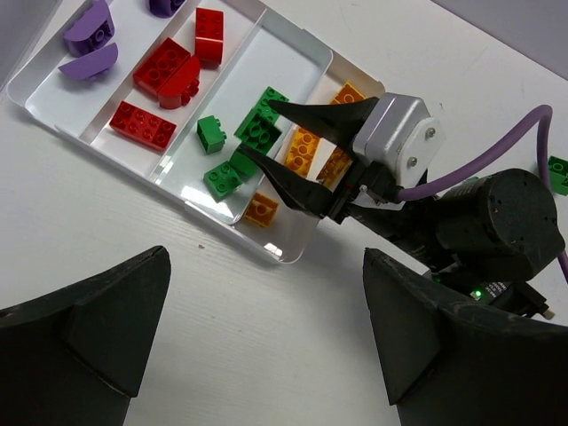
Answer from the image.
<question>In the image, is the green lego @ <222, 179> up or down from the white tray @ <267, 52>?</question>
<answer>down</answer>
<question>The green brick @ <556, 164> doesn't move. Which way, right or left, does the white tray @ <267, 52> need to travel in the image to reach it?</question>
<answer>right</answer>
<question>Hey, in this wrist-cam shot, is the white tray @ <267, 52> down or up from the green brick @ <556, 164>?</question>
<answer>up</answer>
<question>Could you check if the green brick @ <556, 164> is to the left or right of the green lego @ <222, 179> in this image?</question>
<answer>right</answer>
